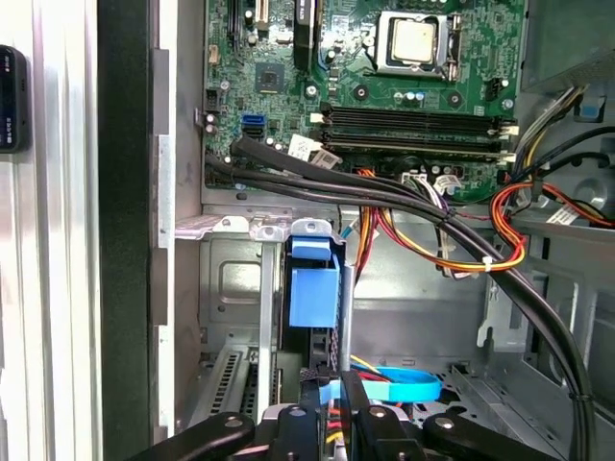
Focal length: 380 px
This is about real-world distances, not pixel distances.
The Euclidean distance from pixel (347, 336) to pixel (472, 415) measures 6.1 inches.
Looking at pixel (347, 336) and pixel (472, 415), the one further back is pixel (472, 415).
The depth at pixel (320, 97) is 11.5 inches.
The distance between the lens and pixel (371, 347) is 13.1 inches.
